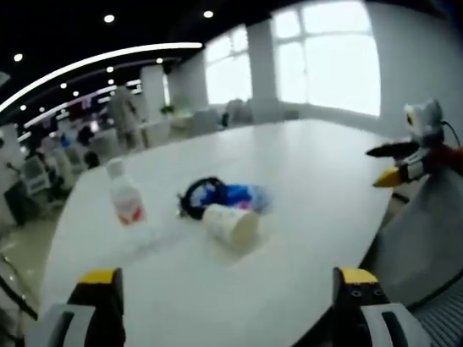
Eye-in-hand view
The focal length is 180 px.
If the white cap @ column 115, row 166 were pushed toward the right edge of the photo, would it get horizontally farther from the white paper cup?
No.
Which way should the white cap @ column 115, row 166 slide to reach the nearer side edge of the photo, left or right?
Left.
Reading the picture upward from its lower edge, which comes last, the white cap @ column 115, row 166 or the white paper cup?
The white cap.
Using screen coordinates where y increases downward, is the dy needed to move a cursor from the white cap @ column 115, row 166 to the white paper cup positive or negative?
Positive.
